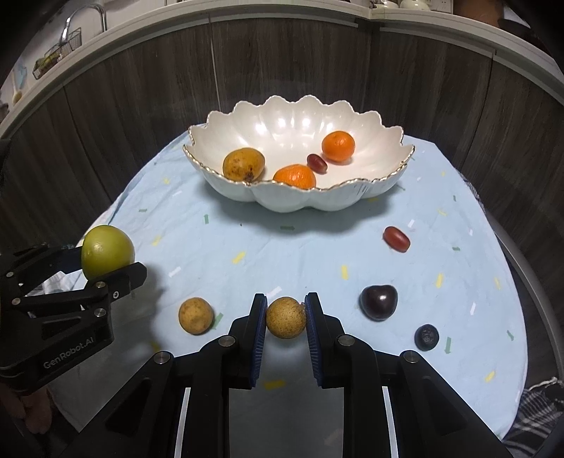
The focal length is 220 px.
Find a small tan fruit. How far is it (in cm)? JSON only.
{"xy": [286, 317], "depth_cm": 10.1}
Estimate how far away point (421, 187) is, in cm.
26.0
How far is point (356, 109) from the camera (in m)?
0.57
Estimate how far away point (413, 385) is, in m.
0.05
